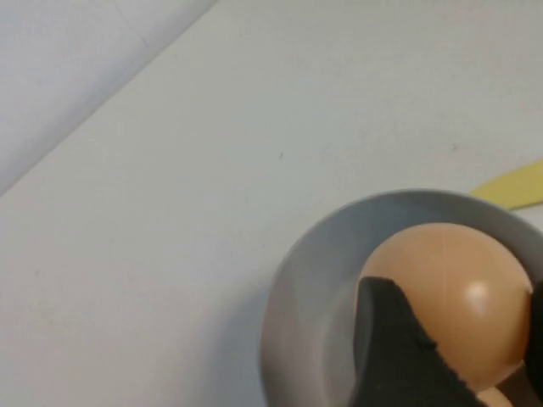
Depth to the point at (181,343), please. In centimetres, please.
Close to 23.7 centimetres.
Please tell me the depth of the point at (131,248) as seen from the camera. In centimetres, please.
That's 27.5 centimetres.
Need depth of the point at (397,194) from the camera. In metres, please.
About 0.191 metres.
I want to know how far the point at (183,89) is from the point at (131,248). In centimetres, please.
Roughly 11.5 centimetres in a straight line.
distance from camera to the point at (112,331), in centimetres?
Depth: 25.0 centimetres.
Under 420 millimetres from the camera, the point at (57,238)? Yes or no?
yes
